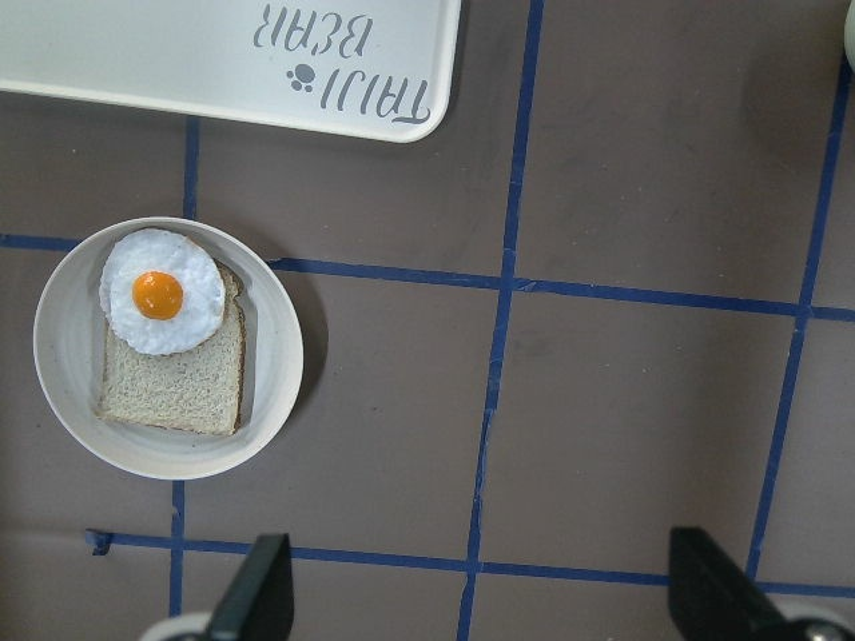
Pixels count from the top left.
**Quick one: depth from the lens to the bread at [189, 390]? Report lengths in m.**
0.471 metres

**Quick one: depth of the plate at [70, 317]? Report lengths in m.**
0.466 metres

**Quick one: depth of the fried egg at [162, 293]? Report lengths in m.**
0.446 metres

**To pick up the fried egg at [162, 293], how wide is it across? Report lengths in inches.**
3.6 inches

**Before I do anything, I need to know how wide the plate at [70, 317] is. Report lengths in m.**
0.197 metres

